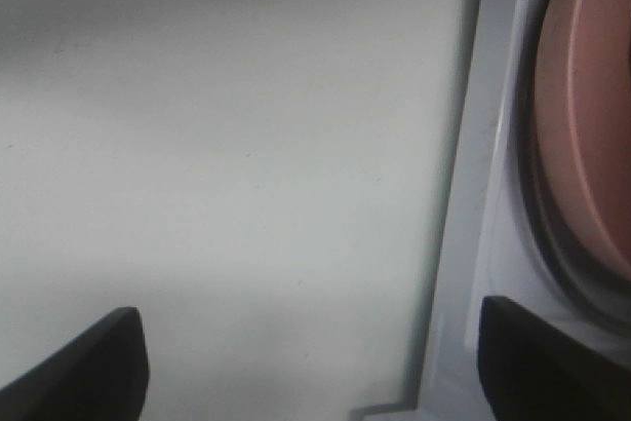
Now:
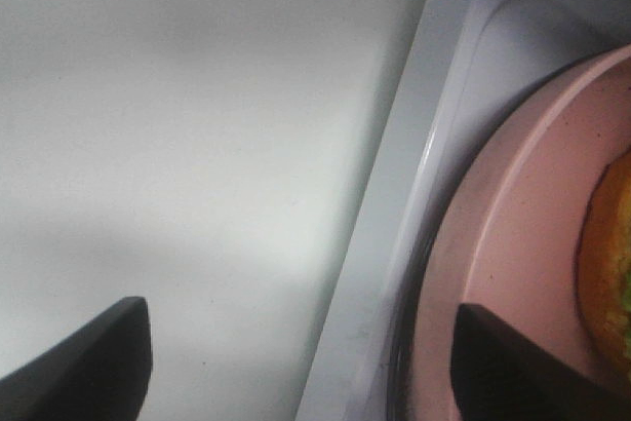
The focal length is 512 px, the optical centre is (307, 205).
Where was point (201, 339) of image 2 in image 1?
[375, 151]
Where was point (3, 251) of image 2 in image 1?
[258, 86]
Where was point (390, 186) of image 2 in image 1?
[500, 22]
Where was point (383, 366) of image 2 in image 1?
[511, 140]
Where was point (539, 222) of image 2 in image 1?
[607, 37]
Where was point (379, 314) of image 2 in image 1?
[506, 104]
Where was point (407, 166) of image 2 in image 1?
[513, 4]
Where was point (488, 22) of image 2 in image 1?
out of view
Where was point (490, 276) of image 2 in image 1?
[578, 75]
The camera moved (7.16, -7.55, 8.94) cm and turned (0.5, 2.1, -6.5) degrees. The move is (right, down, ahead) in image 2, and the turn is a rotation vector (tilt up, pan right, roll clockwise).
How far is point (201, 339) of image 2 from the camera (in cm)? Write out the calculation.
In image 1: (375, 151)
Lens distortion: small
Without the rotation = (375, 151) rotated by (-0.5, -2.1, 6.5) degrees = (361, 163)
Disparity in y = 163 - 339 = -176 px
Pixels from centre = 163 - 205 = -42 px
Depth = (focal length × move down - pixels from centre × move ahead) / disparity = (512 × (-7.55) - (-42) × 8.94) / (-176) = (-3865.6 - (-375.48)) / (-176) = -3490.12 / (-176) = 19.8 cm
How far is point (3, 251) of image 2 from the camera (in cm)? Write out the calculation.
In image 1: (258, 86)
Lens distortion: small
Without the rotation = (258, 86) rotated by (-0.5, -2.1, 6.5) degrees = (253, 84)
Disparity in x = 253 - 3 = 250 px
Pixels from centre = 253 - 307 = -54 px
Depth = (focal length × move right - pixels from centre × move ahead) / disparity = (512 × 7.16 - (-54) × 8.94) / 250 = (3665.92 - (-482.76)) / 250 = 4148.68 / 250 = 16.6 cm
